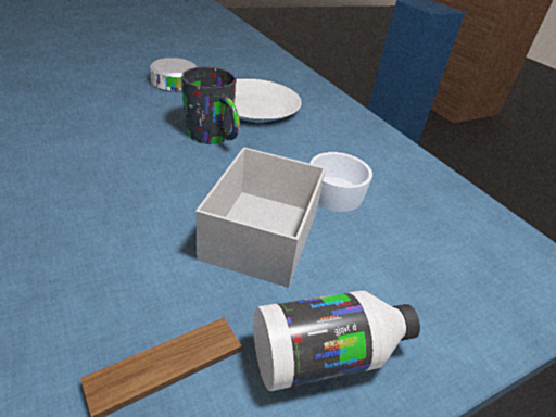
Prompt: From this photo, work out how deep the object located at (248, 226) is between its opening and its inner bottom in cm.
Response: 6.6

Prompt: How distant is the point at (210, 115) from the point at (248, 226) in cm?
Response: 26.0

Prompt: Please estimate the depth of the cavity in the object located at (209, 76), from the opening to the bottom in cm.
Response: 8.4

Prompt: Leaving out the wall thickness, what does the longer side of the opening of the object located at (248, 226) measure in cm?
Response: 12.8

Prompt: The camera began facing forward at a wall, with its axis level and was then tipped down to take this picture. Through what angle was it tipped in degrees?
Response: 38

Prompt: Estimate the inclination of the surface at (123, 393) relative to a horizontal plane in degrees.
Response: 1

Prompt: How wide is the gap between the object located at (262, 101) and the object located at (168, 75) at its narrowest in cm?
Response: 4.8

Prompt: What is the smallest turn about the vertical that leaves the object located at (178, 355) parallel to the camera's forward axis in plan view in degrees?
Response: 53

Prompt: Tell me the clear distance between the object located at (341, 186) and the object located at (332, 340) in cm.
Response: 16.6

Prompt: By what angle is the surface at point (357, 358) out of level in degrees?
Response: 72

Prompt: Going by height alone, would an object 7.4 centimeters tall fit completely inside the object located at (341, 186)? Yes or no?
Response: No.

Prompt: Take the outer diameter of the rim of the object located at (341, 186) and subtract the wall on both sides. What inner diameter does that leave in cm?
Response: 7.4

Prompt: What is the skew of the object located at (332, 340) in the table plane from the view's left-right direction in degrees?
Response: 16

